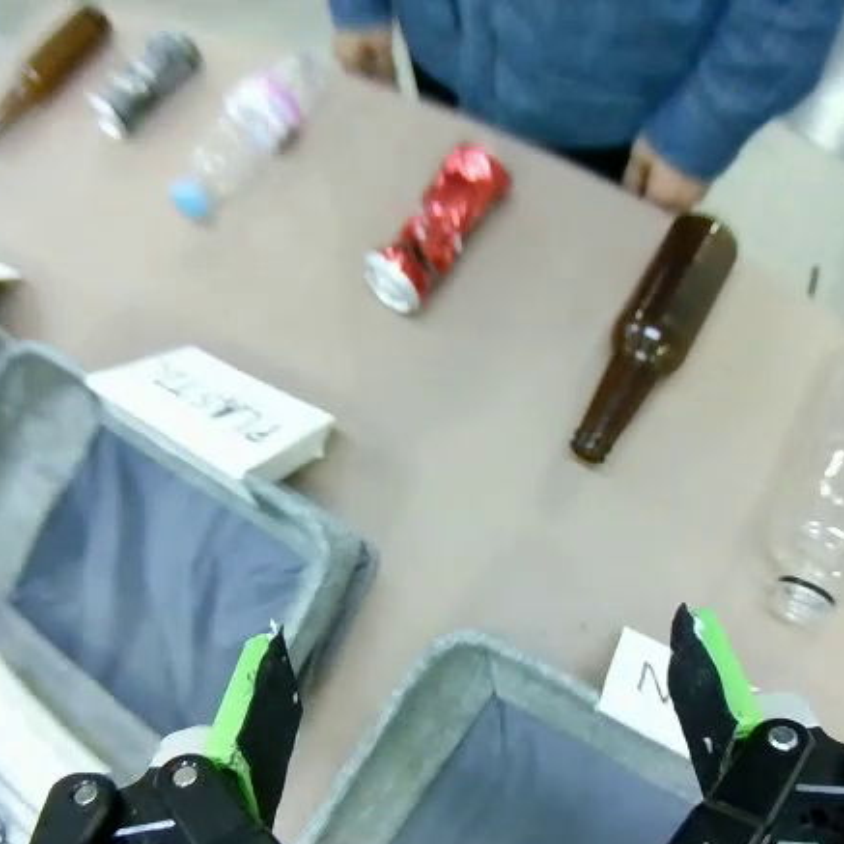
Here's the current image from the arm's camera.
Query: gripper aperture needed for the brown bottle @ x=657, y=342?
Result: approximately 5.0 centimetres
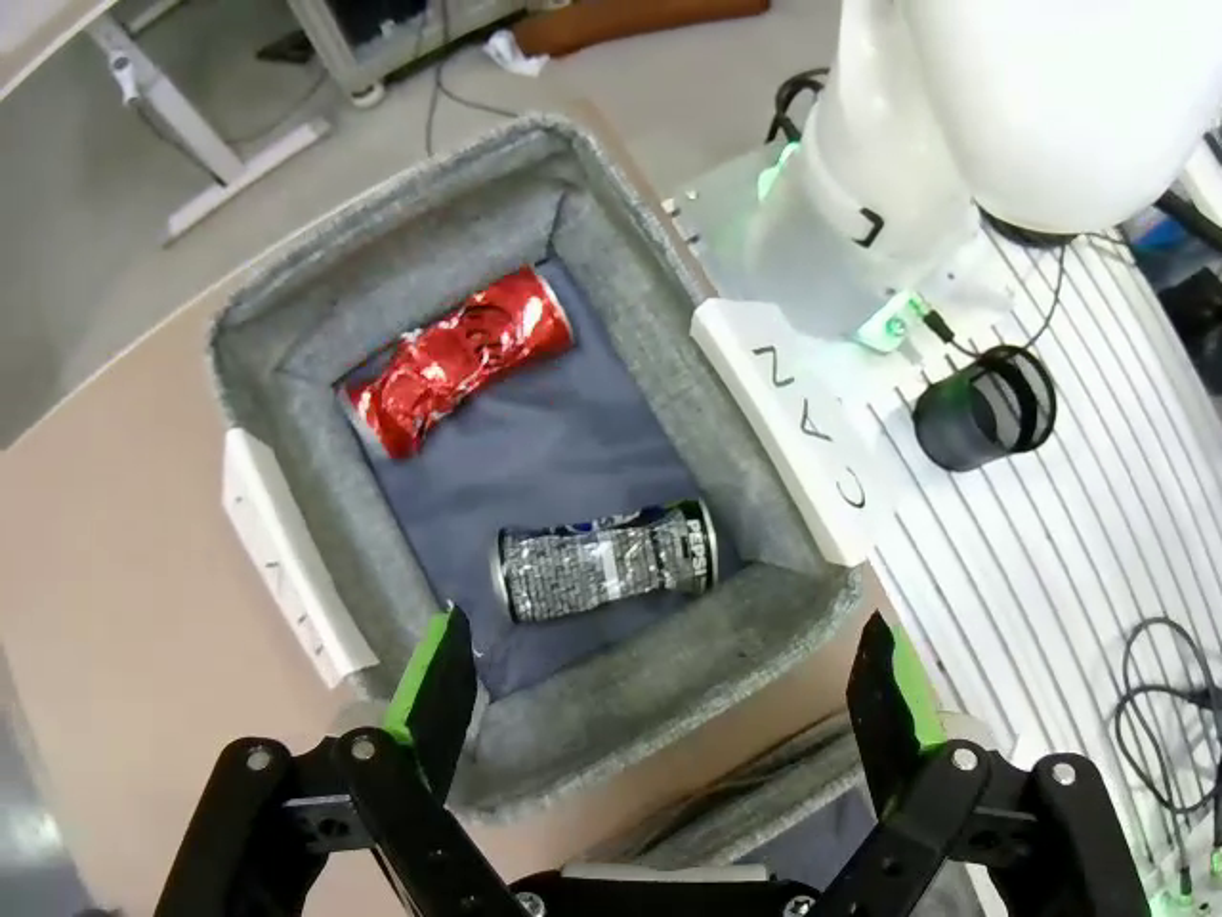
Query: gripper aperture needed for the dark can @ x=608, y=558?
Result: approximately 3.9 centimetres
